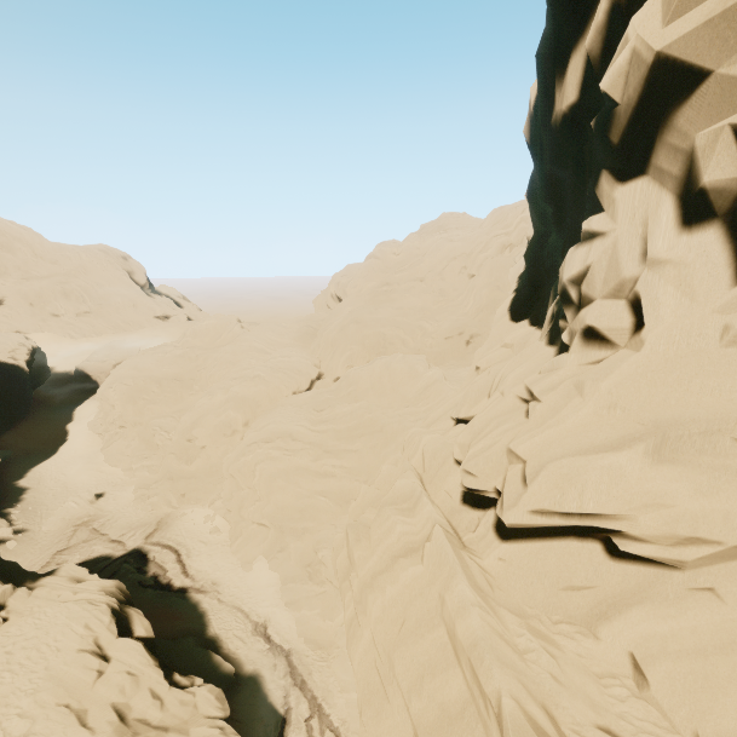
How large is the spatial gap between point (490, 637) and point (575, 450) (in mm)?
3439

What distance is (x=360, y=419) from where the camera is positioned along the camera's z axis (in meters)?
30.5

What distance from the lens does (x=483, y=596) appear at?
292 inches

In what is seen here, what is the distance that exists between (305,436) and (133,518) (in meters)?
19.8

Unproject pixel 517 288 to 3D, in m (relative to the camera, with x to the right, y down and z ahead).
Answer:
(6.49, -3.47, 16.95)

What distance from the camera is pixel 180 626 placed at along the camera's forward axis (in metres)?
24.8

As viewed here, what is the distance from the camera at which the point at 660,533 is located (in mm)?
6155

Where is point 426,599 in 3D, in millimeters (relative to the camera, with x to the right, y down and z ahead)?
(1253, 4983, 8313)

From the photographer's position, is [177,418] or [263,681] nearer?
[263,681]

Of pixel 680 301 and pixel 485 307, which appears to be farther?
pixel 485 307

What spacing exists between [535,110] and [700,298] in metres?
6.72

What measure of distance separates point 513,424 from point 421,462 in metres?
4.38

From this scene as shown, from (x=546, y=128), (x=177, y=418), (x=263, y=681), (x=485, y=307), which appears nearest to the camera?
(x=546, y=128)

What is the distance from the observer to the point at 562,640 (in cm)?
730

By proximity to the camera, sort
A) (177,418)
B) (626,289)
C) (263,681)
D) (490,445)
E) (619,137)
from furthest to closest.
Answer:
(177,418), (263,681), (490,445), (626,289), (619,137)

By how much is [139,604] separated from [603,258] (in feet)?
111

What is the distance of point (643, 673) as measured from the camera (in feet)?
21.5

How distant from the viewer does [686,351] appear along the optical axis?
6.59 m

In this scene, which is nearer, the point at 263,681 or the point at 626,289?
the point at 626,289

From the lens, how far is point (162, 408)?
43600mm

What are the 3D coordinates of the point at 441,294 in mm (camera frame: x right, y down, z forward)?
(7840, -7949, 41909)

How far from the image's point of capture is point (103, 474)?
43.0 m

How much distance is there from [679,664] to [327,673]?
844 inches
